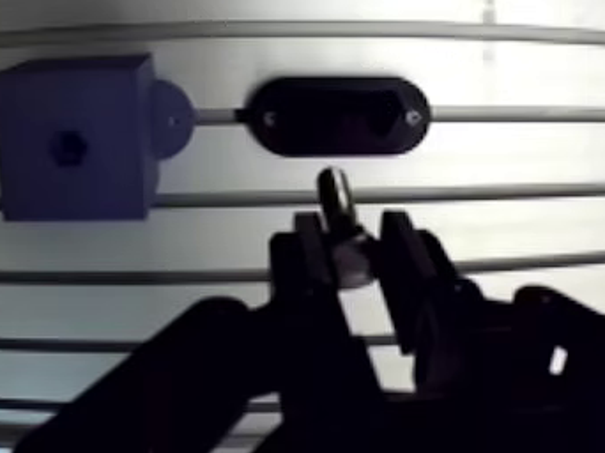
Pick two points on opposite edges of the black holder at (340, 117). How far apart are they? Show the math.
True size ≈ 11.2 cm
Edge pixels: (237, 116), (432, 116)
Apparent size = 432 - 237 = 195 px
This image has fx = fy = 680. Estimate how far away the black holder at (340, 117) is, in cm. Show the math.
Depth = focal length × true size / apparent size = 680 × 11.2 / 195 = 39.1 cm
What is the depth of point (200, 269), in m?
0.42
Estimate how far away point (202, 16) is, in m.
0.37
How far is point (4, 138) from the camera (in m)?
0.32
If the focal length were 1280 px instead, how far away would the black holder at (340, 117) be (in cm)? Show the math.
Depth = focal length × true size / apparent size = 1280 × 11.2 / 195 = 73.5 cm
